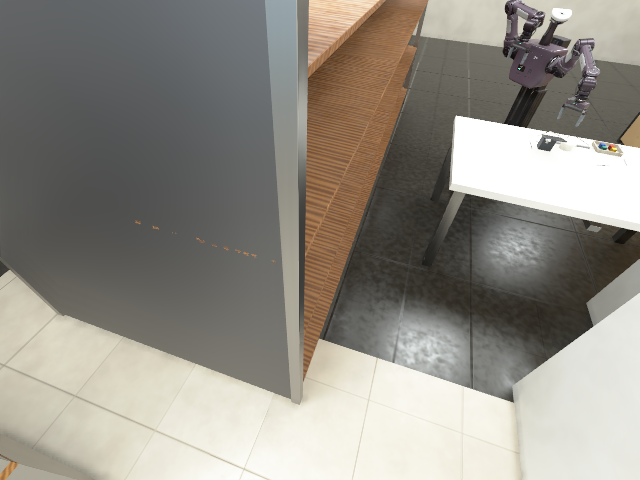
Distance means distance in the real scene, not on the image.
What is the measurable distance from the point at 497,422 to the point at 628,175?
5.741 feet

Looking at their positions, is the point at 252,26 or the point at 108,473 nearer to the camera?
the point at 252,26

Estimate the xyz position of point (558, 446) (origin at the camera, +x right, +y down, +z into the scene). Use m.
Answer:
(1.014, 0.878, 1.342)

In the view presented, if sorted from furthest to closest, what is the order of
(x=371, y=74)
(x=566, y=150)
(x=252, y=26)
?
(x=566, y=150), (x=371, y=74), (x=252, y=26)

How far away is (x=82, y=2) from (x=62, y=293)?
1651 millimetres

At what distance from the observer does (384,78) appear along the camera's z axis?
1.836m

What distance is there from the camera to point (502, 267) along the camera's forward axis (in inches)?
96.86

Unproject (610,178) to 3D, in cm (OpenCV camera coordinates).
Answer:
(182.1, -38.5, 197.8)

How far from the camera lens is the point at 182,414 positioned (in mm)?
1651

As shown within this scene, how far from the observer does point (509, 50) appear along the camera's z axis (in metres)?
2.316

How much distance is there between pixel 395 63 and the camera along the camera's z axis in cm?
202.9

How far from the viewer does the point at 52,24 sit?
57.4 cm

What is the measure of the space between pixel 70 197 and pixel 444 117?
171.95 inches

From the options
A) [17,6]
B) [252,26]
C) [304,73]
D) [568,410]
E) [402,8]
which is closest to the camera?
[252,26]

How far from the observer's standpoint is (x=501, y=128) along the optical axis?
2.387m

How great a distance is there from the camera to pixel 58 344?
187.7 centimetres

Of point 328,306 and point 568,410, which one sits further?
point 328,306

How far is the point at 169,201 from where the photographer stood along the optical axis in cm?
82.7

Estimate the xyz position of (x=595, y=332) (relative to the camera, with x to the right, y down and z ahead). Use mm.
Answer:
(1140, 383, 1306)

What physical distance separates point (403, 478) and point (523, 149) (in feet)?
7.023

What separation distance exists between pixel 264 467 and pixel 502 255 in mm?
2243

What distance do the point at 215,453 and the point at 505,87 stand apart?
6.132m
